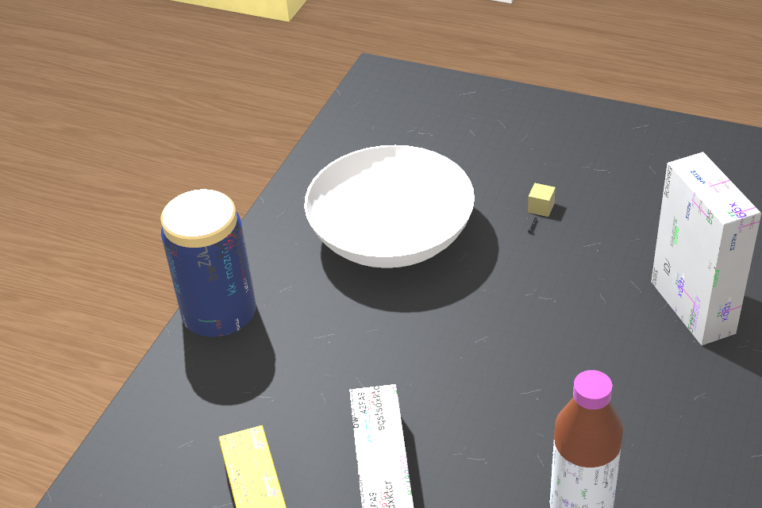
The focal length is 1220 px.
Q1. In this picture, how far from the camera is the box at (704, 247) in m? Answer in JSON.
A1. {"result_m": 1.16}

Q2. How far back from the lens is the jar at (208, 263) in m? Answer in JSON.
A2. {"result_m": 1.19}

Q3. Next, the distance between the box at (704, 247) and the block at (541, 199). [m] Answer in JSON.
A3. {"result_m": 0.25}

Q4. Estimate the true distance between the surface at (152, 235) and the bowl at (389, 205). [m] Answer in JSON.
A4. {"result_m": 1.51}

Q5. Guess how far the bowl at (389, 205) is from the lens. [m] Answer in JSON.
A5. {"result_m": 1.40}

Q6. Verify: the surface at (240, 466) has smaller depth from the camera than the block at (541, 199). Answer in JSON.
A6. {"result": true}

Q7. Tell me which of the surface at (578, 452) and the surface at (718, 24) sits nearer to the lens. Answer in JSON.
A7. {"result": "surface at (578, 452)"}

